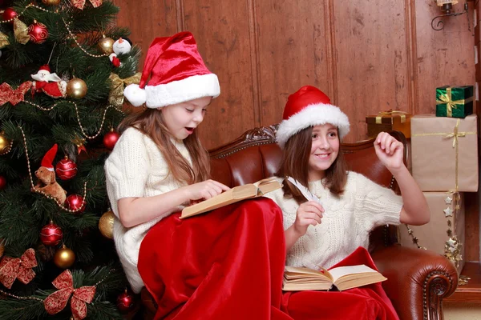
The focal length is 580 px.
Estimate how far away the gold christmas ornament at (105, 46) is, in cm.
216.0
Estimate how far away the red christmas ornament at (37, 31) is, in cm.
198.2
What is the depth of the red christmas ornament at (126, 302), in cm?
216.6
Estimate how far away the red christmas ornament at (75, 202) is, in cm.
202.7
